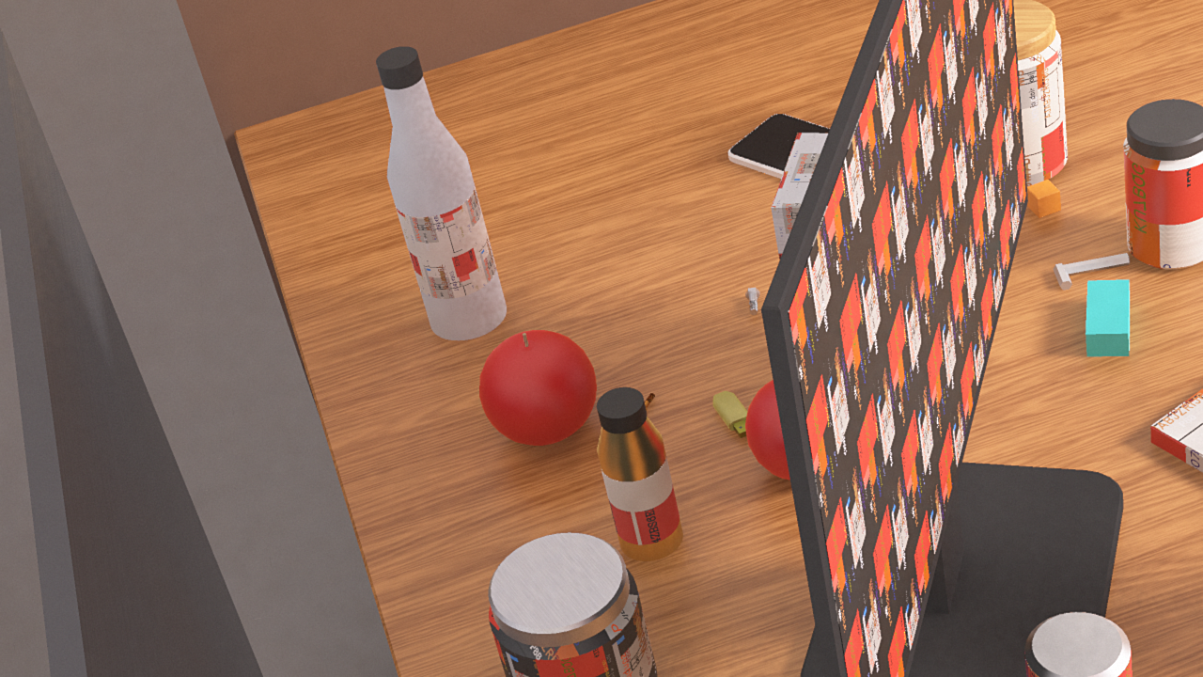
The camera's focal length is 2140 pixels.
Can you tell me whether the USB stick at (731, 412) or the jar at (569, 611) is closer to the camera? Tell me briefly.

The jar is in front.

Can you tell me whether the surface at (497, 661) or the surface at (431, 256) is closer to the camera? Tell me briefly.

The surface at (497, 661) is in front.

Can you tell me whether the bottle at (438, 208) or the surface at (1000, 85) is closer to the camera? Tell me briefly.

The surface at (1000, 85) is in front.

Can you tell me whether the surface at (205, 52) or the surface at (951, 112) is closer to the camera? Tell me briefly.

The surface at (951, 112) is in front.

Distance of the block at (1108, 318) from camera < 0.59m? Reply YES or NO.

NO

2m — is the surface at (1101, 266) closer than that to the camera? Reply YES or NO.

YES

Find the distance between the block at (1108, 318) and the jar at (569, 611). Tell me briefly.

Straight line: 0.47m.

If you stretched a string from the bottle at (438, 208) straight to the USB stick at (731, 412), how long would it be? Tell me briefly.

That's roughly 0.26m.

